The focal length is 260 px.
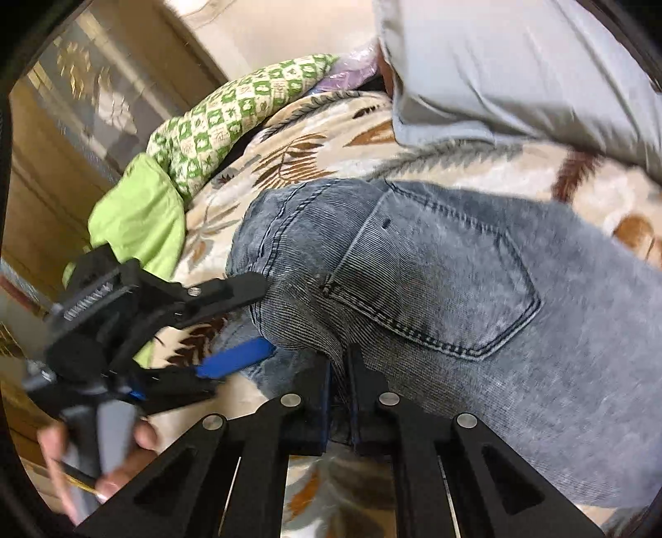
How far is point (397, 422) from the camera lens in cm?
6.6

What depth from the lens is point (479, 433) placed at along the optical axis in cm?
5.7

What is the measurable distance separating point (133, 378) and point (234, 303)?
3.43 inches

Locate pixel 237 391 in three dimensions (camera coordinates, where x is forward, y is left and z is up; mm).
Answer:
(214, 92, -104)

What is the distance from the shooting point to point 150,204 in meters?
0.38

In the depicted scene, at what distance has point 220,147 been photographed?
17.70 inches

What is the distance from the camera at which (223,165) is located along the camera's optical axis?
0.50 metres

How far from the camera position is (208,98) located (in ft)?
1.50

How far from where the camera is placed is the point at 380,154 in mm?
327

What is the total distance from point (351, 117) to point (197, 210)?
357 millimetres

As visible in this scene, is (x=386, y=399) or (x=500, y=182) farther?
(x=500, y=182)

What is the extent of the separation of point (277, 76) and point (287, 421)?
0.65m

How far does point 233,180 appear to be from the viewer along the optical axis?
1.471 feet

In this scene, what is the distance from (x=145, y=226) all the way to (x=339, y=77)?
0.54 metres

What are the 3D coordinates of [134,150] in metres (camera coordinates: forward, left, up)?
(0.570, 0.678, 0.446)

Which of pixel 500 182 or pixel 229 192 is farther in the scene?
pixel 229 192

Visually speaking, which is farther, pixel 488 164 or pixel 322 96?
pixel 322 96
